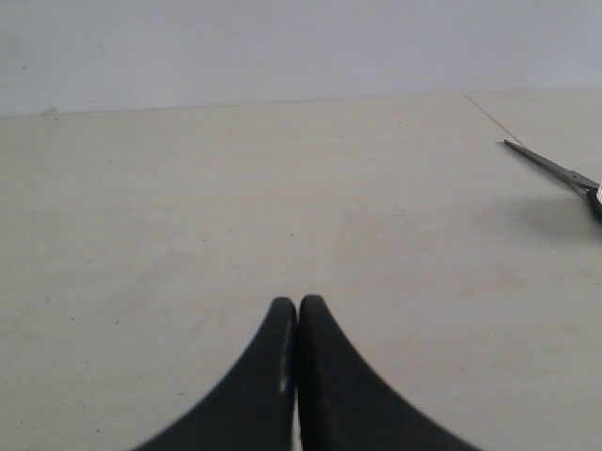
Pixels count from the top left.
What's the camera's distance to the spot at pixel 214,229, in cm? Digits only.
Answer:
44.1
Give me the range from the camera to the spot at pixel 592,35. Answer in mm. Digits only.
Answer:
696
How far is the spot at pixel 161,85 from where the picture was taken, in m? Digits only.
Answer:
0.649
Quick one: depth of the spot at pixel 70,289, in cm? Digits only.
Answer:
37.6
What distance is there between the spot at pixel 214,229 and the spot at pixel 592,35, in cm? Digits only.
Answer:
63.9
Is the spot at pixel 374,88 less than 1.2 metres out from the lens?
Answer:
Yes
